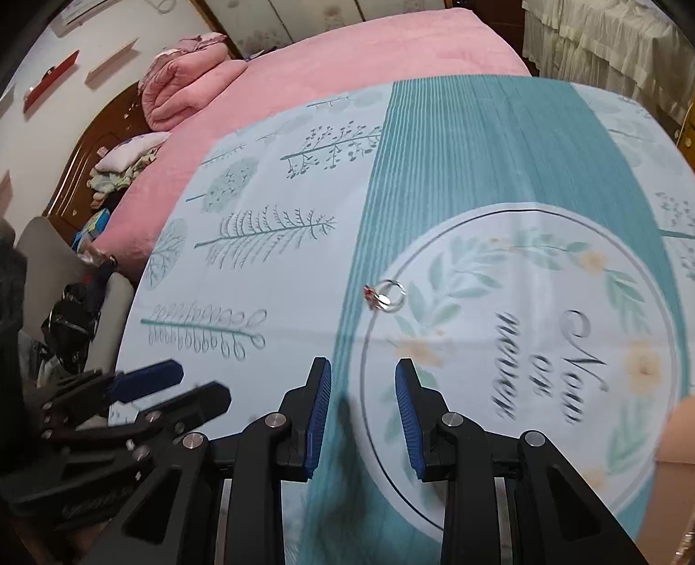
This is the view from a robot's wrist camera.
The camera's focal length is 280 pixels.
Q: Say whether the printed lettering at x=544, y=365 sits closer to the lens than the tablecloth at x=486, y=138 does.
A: yes
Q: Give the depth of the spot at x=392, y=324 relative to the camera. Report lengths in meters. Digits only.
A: 0.147
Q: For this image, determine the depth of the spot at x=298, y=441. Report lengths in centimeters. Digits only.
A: 7.0
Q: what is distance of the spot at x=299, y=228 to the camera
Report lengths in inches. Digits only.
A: 8.1
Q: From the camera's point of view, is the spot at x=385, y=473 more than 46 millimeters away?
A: yes
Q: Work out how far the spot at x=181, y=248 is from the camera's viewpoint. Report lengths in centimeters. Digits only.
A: 27.1
